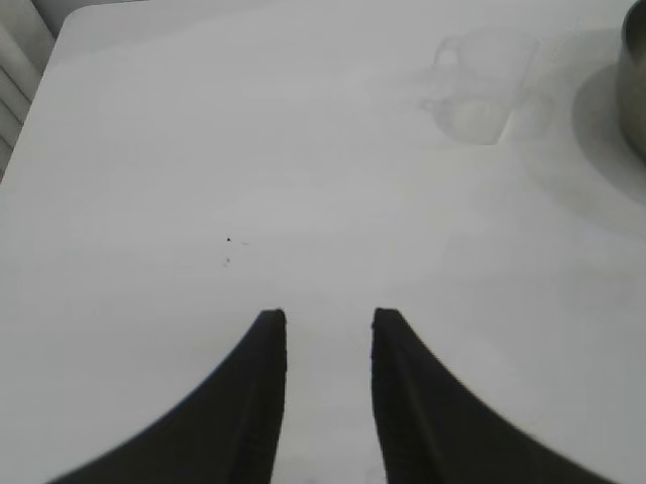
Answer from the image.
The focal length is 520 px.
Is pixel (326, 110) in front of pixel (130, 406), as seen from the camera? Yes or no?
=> No.
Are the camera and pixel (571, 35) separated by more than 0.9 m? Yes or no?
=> No.
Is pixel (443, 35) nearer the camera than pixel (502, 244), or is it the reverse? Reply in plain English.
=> Pixel (502, 244) is the nearer one.
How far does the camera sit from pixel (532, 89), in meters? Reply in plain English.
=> 0.517 m.
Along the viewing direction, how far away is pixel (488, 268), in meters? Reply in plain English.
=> 0.400 m or so.
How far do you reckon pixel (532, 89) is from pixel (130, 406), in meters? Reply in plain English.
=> Roughly 0.438 m.
